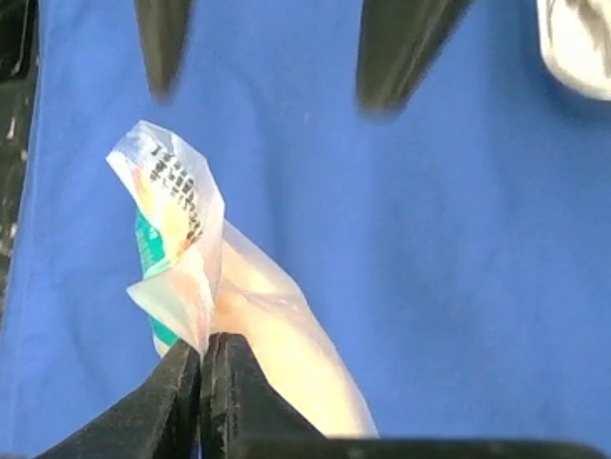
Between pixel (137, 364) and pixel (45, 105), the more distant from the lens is pixel (45, 105).
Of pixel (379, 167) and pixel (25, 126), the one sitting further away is pixel (25, 126).
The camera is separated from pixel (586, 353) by 0.298 meters.
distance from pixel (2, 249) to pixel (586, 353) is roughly 0.341 meters
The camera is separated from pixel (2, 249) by 0.408 meters.
